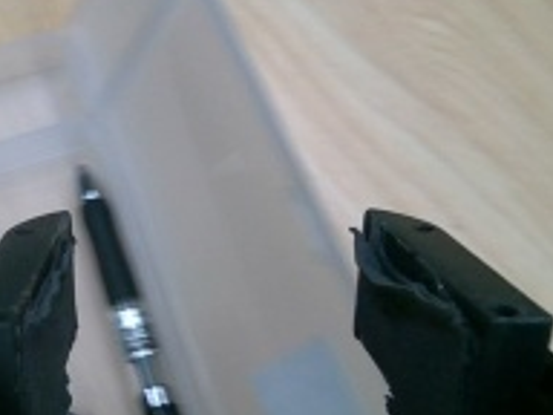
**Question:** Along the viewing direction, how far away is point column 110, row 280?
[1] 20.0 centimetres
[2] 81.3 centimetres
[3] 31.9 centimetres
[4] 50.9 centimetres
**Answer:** [1] 20.0 centimetres

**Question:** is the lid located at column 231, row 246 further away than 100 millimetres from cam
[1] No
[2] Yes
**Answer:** [2] Yes

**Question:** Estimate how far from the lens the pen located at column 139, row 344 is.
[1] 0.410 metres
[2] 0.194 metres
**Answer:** [2] 0.194 metres

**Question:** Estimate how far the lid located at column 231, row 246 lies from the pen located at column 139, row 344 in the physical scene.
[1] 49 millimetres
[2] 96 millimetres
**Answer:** [1] 49 millimetres

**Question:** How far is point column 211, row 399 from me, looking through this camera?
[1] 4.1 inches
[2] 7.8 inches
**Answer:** [2] 7.8 inches

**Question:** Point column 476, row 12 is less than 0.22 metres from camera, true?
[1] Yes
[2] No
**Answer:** [2] No

